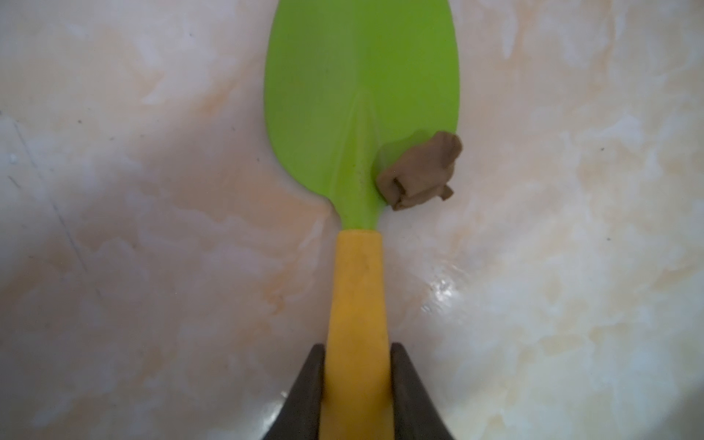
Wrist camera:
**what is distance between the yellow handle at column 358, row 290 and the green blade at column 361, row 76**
7.4 centimetres

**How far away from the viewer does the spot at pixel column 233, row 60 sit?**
9.7 centimetres

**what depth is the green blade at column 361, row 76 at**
9.4 centimetres

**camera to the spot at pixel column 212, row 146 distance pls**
9.7 centimetres

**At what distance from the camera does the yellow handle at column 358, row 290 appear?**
8.3 centimetres

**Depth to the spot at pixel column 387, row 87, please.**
9.5 centimetres

